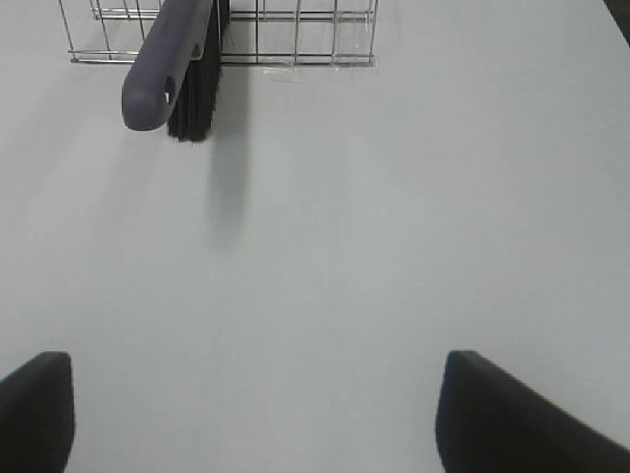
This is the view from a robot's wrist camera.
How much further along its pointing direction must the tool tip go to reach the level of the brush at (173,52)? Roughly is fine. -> 0.29 meters
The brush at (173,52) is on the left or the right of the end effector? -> Left
